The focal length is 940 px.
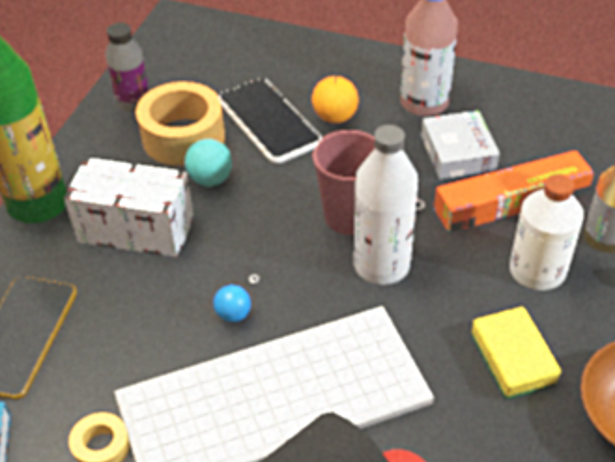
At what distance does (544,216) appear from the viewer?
3.262ft

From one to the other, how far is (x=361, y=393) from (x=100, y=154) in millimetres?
504

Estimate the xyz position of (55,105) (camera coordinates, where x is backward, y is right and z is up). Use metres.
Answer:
(-2.715, -0.708, 0.348)

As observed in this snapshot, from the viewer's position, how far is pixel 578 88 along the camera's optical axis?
131.0 cm

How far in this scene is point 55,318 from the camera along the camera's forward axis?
103.7 cm

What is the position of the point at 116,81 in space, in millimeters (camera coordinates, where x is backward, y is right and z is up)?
(-1259, -248, 193)

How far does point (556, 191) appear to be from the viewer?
978mm

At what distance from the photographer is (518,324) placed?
0.994 metres

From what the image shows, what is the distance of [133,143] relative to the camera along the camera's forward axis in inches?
49.13

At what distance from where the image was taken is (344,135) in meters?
1.103

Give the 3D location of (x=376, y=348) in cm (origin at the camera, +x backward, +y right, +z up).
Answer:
(-98.8, 7.4, -12.5)

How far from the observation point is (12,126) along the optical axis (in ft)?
3.432

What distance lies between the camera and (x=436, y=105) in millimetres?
1267
